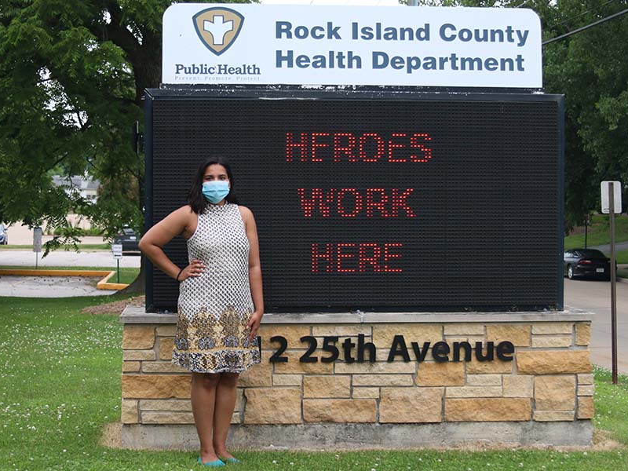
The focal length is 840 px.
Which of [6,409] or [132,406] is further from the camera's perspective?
[6,409]

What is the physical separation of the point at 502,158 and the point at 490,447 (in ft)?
6.54

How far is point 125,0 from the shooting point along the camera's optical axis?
629 inches

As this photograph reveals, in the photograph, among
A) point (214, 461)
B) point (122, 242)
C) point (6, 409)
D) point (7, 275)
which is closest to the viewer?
point (214, 461)

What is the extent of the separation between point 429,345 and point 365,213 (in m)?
1.02

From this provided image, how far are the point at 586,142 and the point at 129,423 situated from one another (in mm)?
24525

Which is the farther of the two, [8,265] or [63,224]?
[8,265]

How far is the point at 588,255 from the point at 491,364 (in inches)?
1072

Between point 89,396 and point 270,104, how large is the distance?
3591 millimetres

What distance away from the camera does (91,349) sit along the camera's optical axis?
10987 millimetres

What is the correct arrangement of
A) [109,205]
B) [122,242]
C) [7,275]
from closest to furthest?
[109,205] → [7,275] → [122,242]

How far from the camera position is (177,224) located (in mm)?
5180

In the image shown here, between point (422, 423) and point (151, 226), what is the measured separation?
89.9 inches

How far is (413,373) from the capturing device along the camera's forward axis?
19.0 ft

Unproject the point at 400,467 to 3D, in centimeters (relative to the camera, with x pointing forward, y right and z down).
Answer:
(533, 55, 147)

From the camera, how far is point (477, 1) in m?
32.6

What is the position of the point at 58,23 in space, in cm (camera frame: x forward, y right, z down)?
(1671, -507, -420)

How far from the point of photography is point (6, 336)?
1236 centimetres

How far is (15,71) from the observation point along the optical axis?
16771 millimetres

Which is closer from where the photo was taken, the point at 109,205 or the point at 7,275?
the point at 109,205

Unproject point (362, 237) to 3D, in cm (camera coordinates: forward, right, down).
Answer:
(561, 32, 1)

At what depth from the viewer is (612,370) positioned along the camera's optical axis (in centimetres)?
1015

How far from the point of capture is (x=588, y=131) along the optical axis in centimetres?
2635
